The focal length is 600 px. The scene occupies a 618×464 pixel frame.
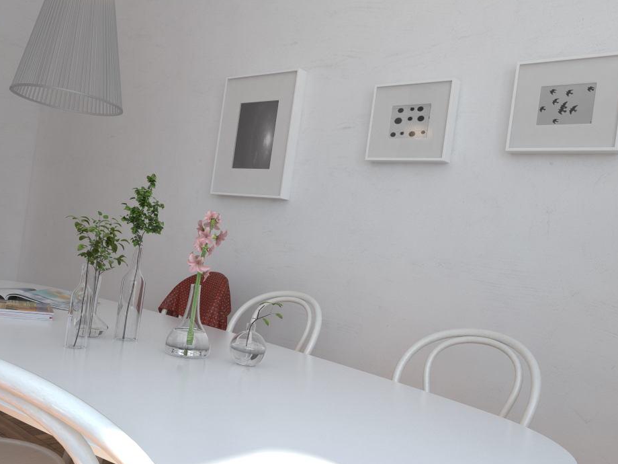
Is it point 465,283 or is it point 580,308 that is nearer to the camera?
point 580,308

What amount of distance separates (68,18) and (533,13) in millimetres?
1356

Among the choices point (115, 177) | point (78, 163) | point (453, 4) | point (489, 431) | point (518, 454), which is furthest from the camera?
point (78, 163)

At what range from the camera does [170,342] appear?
1.36 meters

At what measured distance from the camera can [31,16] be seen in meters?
3.79

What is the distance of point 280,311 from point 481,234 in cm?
88

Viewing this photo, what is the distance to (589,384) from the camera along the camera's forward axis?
163 cm

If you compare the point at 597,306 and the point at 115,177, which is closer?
the point at 597,306

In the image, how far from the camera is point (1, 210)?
3.73 meters

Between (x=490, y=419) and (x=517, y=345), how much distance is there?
11.6 inches

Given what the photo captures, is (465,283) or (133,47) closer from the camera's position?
(465,283)

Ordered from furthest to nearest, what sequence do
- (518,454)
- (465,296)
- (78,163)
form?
1. (78,163)
2. (465,296)
3. (518,454)

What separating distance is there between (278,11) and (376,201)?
39.8 inches

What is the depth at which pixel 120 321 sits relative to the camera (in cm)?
145

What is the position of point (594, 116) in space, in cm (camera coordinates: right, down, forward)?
(79, -32, 167)

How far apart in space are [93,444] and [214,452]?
15cm

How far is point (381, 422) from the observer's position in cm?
103

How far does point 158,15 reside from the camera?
3.14 metres

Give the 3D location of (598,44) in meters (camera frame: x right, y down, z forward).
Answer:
(0.83, -0.54, 1.73)

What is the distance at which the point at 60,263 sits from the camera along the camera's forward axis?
138 inches

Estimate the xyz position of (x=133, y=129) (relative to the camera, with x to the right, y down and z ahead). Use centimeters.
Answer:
(-93, -54, 318)

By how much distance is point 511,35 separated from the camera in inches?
74.9

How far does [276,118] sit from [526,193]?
1075mm
